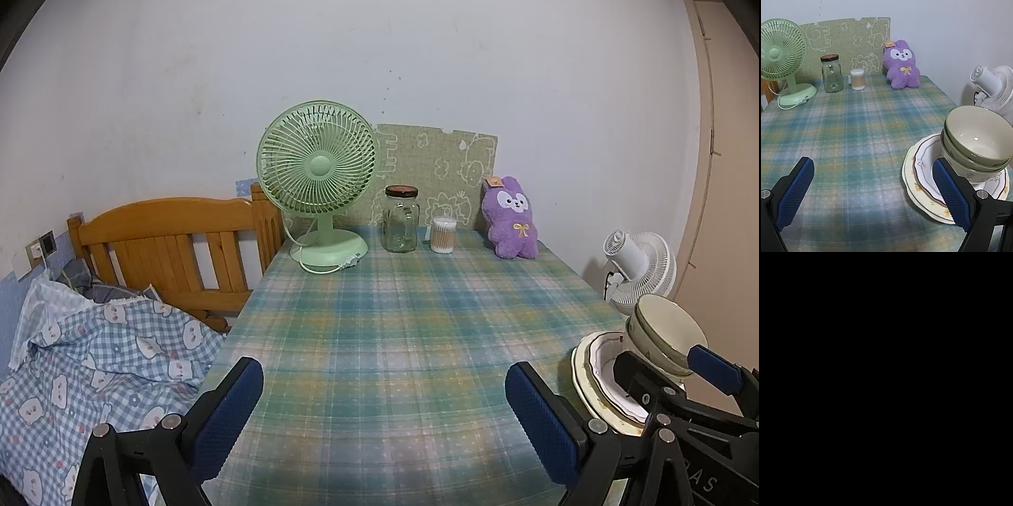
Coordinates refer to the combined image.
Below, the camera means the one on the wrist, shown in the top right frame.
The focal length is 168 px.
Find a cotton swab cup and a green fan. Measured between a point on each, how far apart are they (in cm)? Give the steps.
Cotton swab cup: pixel (858, 80), depth ≈ 63.8 cm
Green fan: pixel (779, 58), depth ≈ 45.2 cm
Difference across the image ≈ 24.5 cm
Depth difference = 63.8 - 45.2 = 18.6 cm
Straight-line distance = sqrt(difference across the image^2 + depth difference^2) = sqrt(24.5^2 + 18.6^2) = 30.8 cm
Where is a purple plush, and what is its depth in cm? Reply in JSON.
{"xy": [902, 66], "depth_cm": 63.4}
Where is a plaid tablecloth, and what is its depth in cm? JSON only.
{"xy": [847, 134], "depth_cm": 42.9}
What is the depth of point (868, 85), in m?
0.70
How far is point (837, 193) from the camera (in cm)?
28.0
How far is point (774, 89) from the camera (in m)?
0.71
